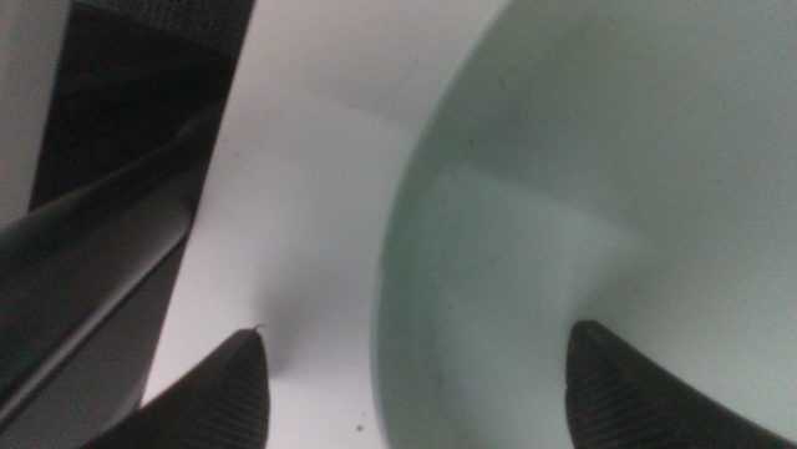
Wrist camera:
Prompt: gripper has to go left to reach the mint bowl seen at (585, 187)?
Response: nope

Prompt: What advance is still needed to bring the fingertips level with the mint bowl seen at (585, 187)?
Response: 12 millimeters from the fingertips.

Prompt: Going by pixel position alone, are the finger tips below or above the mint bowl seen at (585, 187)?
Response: In the image, the finger tips are below the mint bowl seen at (585, 187).

